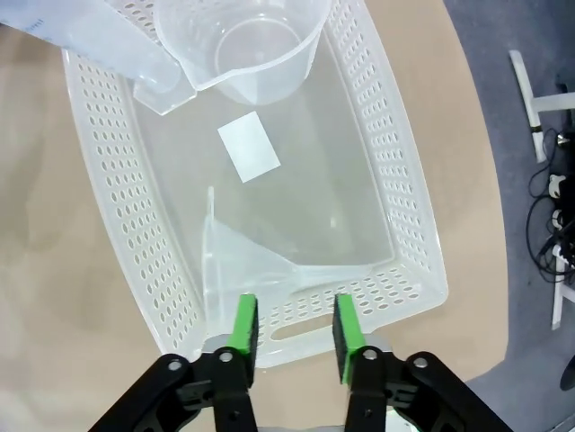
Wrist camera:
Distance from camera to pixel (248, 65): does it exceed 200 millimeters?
Yes
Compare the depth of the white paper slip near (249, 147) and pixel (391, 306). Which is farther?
The white paper slip near (249, 147) sits farther back.
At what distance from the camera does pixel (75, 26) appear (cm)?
10.7 centimeters or so.
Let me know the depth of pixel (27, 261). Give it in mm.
About 286 millimeters from the camera.
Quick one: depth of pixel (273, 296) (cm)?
The depth is 28.9 centimeters.
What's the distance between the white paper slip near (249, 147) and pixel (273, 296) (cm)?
The distance is about 13.2 centimeters.
